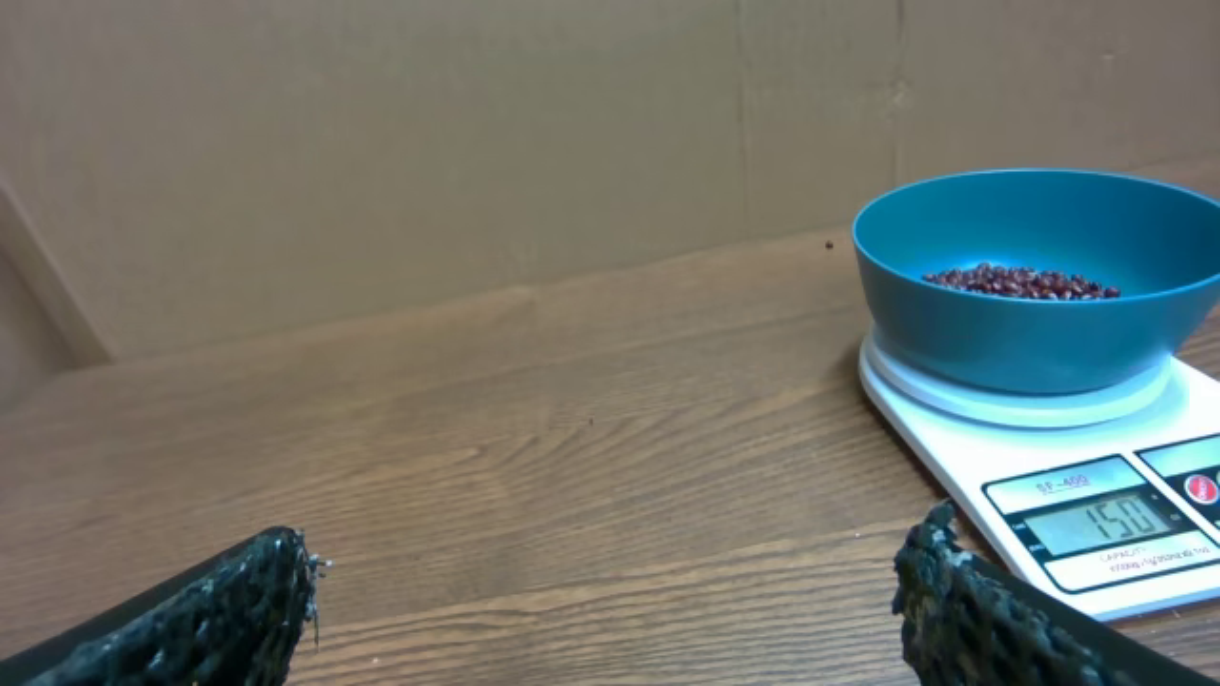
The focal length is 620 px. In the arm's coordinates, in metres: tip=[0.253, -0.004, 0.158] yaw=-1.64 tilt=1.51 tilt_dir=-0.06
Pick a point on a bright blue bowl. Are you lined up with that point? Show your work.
Bright blue bowl: at (1119, 229)
Spot straight below the gripper: below the picture
Gap right in the picture ≈ 0.275 m
Gap up in the picture ≈ 0.268 m
Picture right, in the arm's axes = (cos(yaw), sin(yaw)) = (cos(-1.64), sin(-1.64)) = (-0.069, -0.998)
Picture up, in the arm's axes = (-sin(yaw), cos(yaw)) = (0.998, -0.069)
Move = gap right × picture right + gap up × picture up = 0.275 × (-0.069, -0.998) + 0.268 × (0.998, -0.069) = (0.248, -0.293) m
Goal = tip + move = (0.253, -0.004) + (0.248, -0.293) = (0.501, -0.297) m
Distance to move = √(0.248² + (-0.293)²) = 0.384 m
Lined up (within 0.02 m)? 0.384 ≥ 0.02, so no
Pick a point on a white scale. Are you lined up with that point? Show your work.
White scale: at (1077, 475)
Spot straight below the gripper: below the picture
Gap right in the picture ≈ 0.188 m
Gap up in the picture ≈ 0.144 m
Picture right, in the arm's axes = (cos(yaw), sin(yaw)) = (cos(-1.64), sin(-1.64)) = (-0.069, -0.998)
Picture up, in the arm's axes = (-sin(yaw), cos(yaw)) = (0.998, -0.069)
Move = gap right × picture right + gap up × picture up = 0.188 × (-0.069, -0.998) + 0.144 × (0.998, -0.069) = (0.131, -0.198) m
Goal = tip + move = (0.253, -0.004) + (0.131, -0.198) = (0.384, -0.202) m
Distance to move = √(0.131² + (-0.198)²) = 0.237 m
Lined up (within 0.02 m)? 0.237 ≥ 0.02, so no
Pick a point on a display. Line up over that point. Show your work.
Display: at (1112, 521)
Spot straight below the gripper: below the picture
Gap right in the picture ≈ 0.189 m
Gap up in the picture ≈ 0.122 m
Picture right, in the arm's axes = (cos(yaw), sin(yaw)) = (cos(-1.64), sin(-1.64)) = (-0.069, -0.998)
Picture up, in the arm's axes = (-sin(yaw), cos(yaw)) = (0.998, -0.069)
Move = gap right × picture right + gap up × picture up = 0.189 × (-0.069, -0.998) + 0.122 × (0.998, -0.069) = (0.109, -0.197) m
Goal = tip + move = (0.253, -0.004) + (0.109, -0.197) = (0.362, -0.201) m
Distance to move = √(0.109² + (-0.197)²) = 0.225 m
Lined up before moving (within 0.02 m)? 0.225 ≥ 0.02, so no
